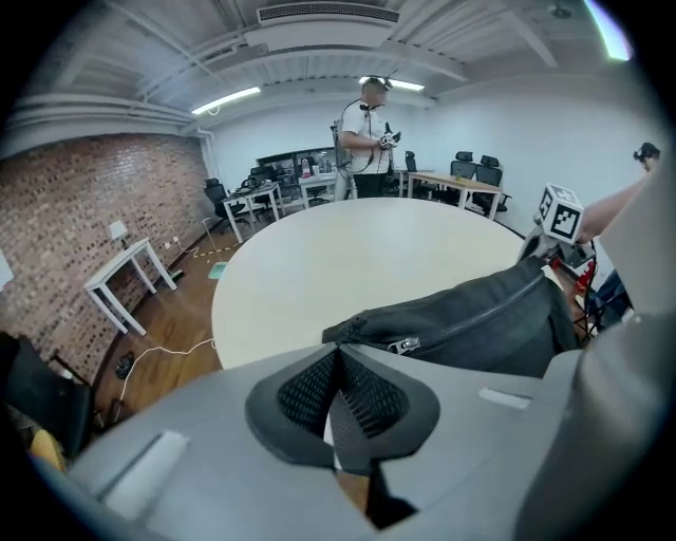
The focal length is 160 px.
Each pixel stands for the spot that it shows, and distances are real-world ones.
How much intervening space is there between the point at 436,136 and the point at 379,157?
328.3 centimetres

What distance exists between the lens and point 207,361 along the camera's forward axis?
0.867 metres

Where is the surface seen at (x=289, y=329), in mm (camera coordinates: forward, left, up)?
(225, 73, -93)

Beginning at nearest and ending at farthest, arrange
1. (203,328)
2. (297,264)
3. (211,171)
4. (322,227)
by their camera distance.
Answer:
(297,264) < (322,227) < (203,328) < (211,171)

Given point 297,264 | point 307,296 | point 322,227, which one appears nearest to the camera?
point 307,296

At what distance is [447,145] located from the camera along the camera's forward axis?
8.829 feet

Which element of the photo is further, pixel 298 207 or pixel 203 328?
pixel 298 207

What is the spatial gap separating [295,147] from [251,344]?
4.534 meters

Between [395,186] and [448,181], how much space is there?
2.373 m

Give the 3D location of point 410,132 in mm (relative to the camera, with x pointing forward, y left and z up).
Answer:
(3302, -1926, 3625)

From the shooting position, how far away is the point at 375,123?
3.700 feet

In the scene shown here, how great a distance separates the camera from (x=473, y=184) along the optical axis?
1481 millimetres

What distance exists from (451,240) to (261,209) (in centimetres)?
452.1

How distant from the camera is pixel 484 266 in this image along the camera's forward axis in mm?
302

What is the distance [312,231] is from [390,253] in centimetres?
26.3

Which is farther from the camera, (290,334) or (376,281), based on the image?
(376,281)

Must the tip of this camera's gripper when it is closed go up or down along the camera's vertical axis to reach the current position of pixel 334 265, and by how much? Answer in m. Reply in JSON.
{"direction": "up", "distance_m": 0.057}

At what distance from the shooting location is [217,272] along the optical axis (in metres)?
1.739

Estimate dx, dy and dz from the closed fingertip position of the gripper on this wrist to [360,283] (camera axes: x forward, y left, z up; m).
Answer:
(0.185, -0.033, 0.023)

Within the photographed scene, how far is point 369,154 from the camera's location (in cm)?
129.9

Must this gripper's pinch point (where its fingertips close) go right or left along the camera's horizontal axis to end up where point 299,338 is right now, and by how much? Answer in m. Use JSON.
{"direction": "left", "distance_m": 0.064}

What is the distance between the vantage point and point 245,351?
194 mm

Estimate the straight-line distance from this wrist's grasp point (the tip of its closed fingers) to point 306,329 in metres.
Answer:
0.132

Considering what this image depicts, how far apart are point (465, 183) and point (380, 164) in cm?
111.2

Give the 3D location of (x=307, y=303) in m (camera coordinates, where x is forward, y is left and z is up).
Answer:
(0.264, 0.052, -0.062)

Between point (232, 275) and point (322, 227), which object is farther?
point (322, 227)

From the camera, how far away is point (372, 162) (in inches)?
52.74
